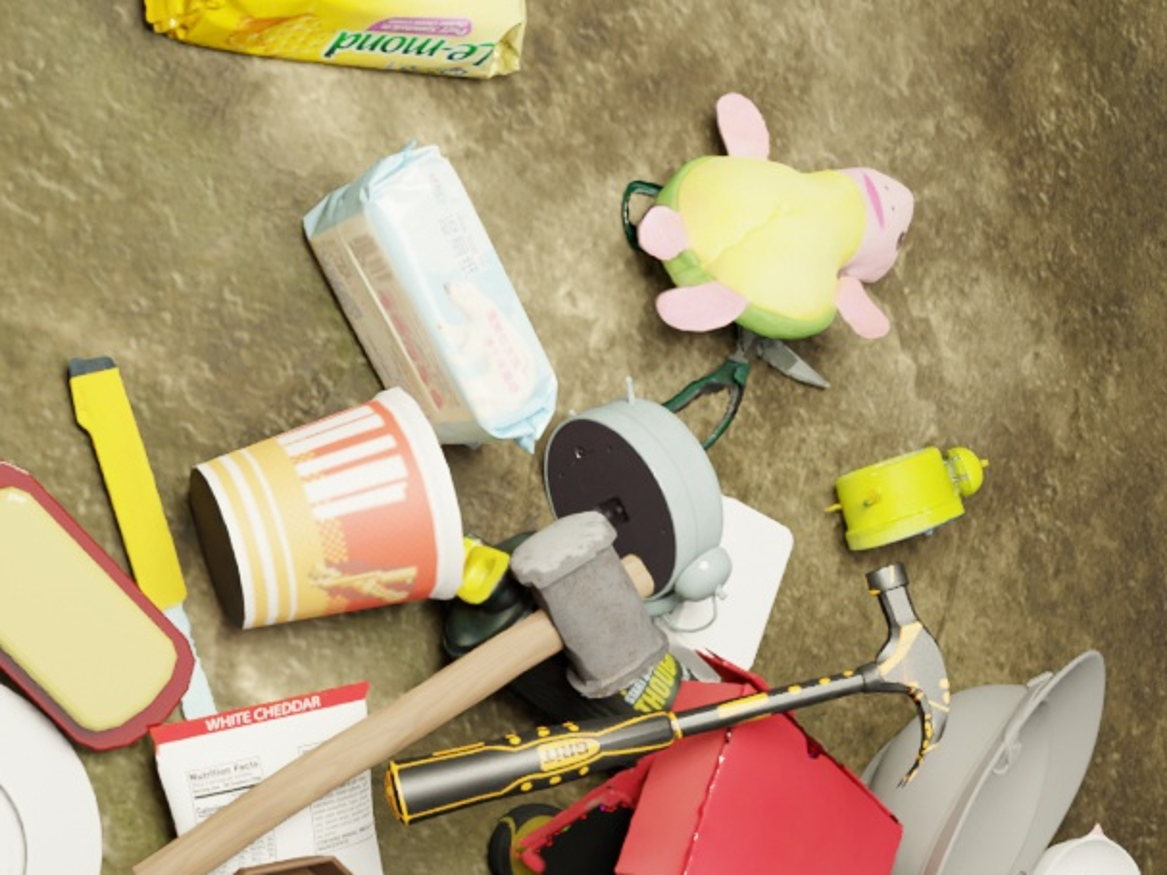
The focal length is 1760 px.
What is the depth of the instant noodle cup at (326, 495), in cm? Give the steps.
Edge pixels: (203, 555), (454, 484)
Real size across the view ≈ 14.7 cm
Apparent size = √((454 - 203)² + (555 - 484)²) = 261 px
Depth = focal length × real size / apparent size = 1760 × 14.7 / 261 = 99.1 cm
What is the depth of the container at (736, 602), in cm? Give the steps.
Edge pixels: (754, 508), (702, 650)
Real size across the view ≈ 10.0 cm
Apparent size = √((754 - 702)² + (650 - 508)²) = 151 px
Depth = focal length × real size / apparent size = 1760 × 10.0 / 151 = 116.6 cm
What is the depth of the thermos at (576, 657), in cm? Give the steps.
Edge pixels: (442, 642), (669, 644)
Real size across the view ≈ 14.1 cm
Apparent size = √((669 - 442)² + (644 - 642)²) = 227 px
Depth = focal length × real size / apparent size = 1760 × 14.1 / 227 = 109.3 cm
